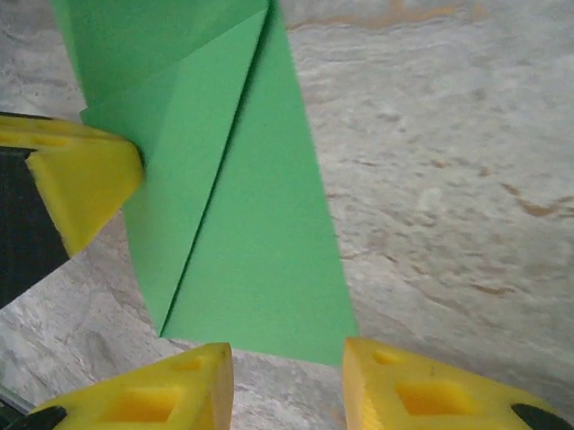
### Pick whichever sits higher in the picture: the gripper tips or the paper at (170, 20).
the paper at (170, 20)

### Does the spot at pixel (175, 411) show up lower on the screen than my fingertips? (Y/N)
Y

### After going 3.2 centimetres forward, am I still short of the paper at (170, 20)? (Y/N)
Y

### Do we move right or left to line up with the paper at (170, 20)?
left

